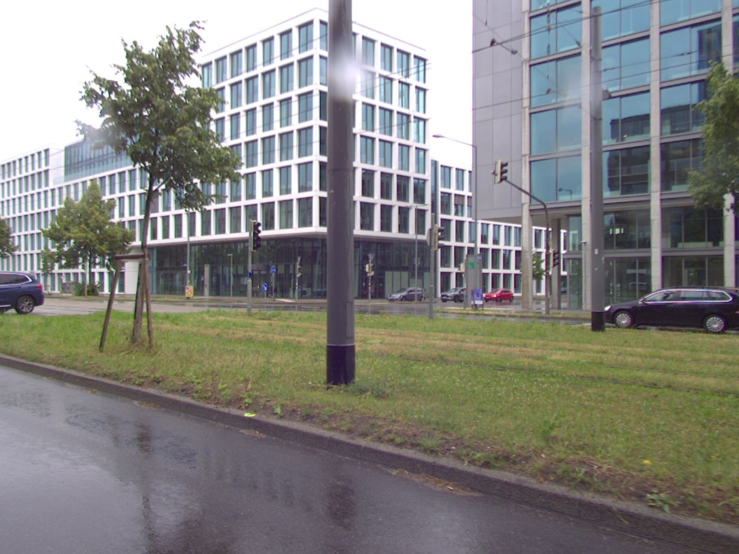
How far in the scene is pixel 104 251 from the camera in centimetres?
5193

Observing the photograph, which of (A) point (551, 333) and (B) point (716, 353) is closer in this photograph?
(B) point (716, 353)

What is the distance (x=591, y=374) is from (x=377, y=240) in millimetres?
49240

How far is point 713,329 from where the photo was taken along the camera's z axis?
17.9 m

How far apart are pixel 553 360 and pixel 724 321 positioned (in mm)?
10925

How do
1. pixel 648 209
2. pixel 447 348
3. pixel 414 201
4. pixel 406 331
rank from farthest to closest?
pixel 414 201 > pixel 648 209 > pixel 406 331 > pixel 447 348

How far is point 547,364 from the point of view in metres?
9.42

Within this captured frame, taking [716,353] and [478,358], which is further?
[716,353]

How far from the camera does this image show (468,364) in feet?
31.2

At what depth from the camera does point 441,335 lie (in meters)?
14.7

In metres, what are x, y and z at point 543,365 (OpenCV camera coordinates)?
(2.92, 1.45, 9.40)

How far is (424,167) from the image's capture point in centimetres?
6275

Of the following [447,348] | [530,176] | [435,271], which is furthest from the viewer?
[435,271]

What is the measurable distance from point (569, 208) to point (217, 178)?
34399 millimetres

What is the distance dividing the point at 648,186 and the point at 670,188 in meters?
1.28

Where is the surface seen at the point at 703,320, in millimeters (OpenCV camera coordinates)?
(10577, 1349, 18000)

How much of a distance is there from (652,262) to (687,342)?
23.6 m

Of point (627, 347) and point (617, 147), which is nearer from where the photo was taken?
point (627, 347)

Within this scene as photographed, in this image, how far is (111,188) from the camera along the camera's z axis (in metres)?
75.9

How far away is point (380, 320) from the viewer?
63.1 ft

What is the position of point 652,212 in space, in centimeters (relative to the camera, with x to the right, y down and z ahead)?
(1786, -401, 3551)

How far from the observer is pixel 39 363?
8340 mm

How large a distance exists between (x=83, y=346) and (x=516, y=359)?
8447mm
